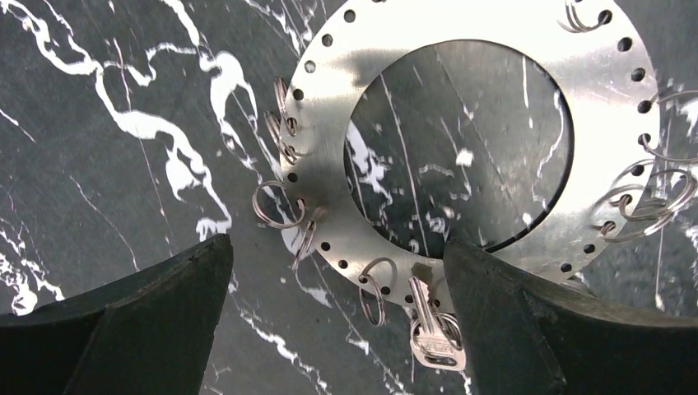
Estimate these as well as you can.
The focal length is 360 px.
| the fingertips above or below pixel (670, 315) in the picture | Above |
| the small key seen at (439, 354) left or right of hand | Right |
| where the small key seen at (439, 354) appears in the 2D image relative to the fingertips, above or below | Below |
